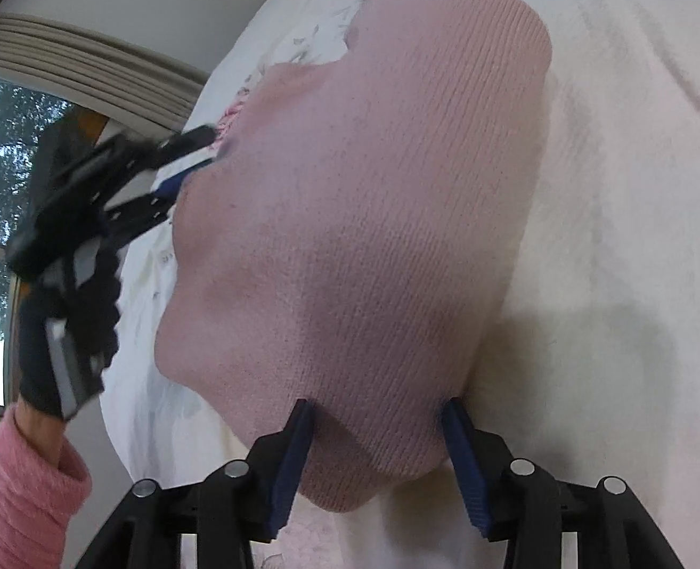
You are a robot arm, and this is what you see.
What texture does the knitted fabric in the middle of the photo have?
It has fine ribbed lines running along it.
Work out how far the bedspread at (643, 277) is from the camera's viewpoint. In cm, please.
9.4
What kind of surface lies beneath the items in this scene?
A pale, cream-coloured cloth
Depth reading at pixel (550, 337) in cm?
11.7
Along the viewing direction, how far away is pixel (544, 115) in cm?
14.3
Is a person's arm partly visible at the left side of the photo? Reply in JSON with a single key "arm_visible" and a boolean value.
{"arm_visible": true}
